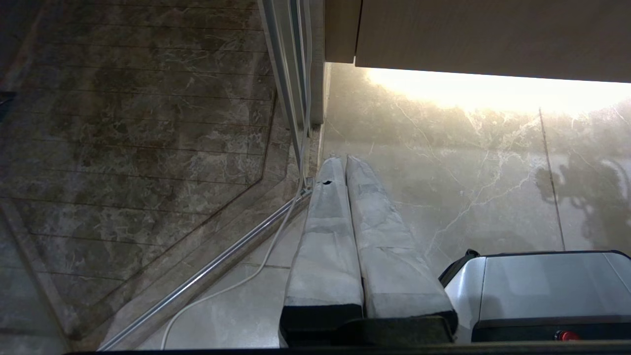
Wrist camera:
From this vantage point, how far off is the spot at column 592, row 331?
Looks like 40.9 cm.
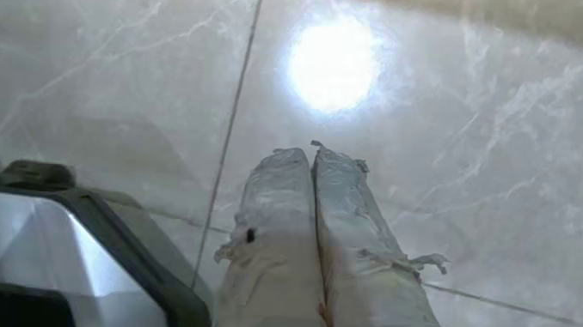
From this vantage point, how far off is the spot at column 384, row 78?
Looks like 68.1 cm.
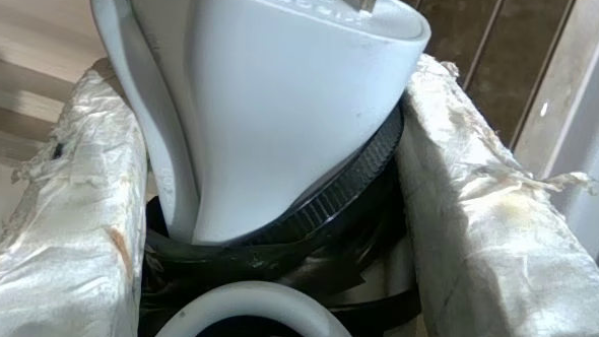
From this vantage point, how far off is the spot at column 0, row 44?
Looks like 55.8 cm.
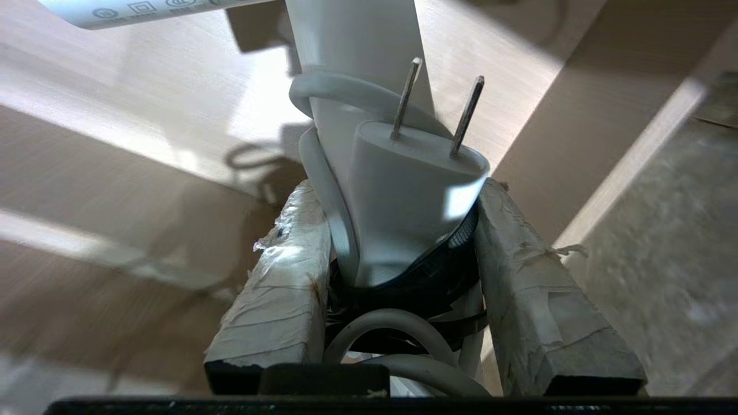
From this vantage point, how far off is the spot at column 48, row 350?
Looks like 17.9 cm.
